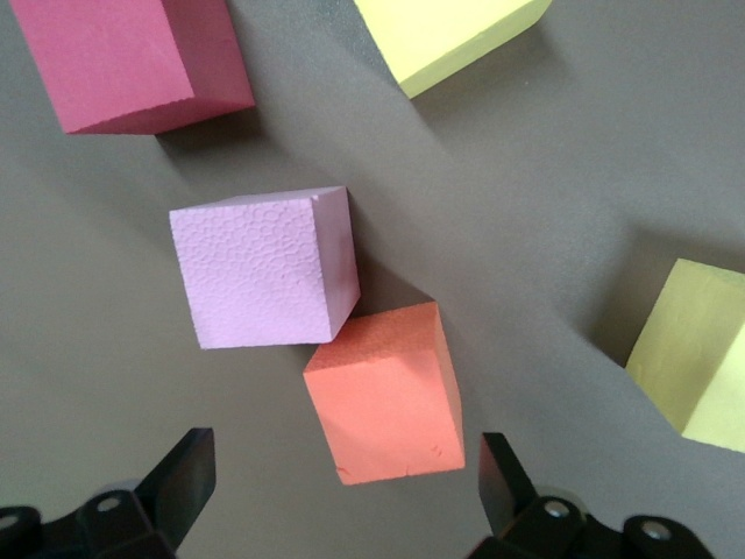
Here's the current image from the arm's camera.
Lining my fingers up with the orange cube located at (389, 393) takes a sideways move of 0.016 m to the right.
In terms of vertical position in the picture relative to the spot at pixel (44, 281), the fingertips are further down.
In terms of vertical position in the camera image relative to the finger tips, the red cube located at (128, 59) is further up.
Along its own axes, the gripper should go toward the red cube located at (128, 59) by 0.082 m to the left and 0.145 m up.
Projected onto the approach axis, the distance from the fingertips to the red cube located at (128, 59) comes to 0.015 m.
